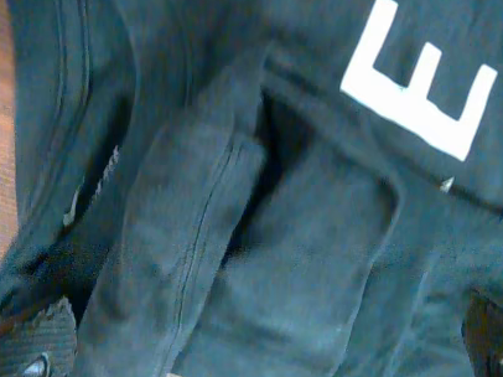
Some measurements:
pre-approach fingertip alignment for the navy garment at (187, 44) (m) = 0.035 left, then 0.046 up
TCP approach distance the navy garment at (187, 44) (m) = 0.105
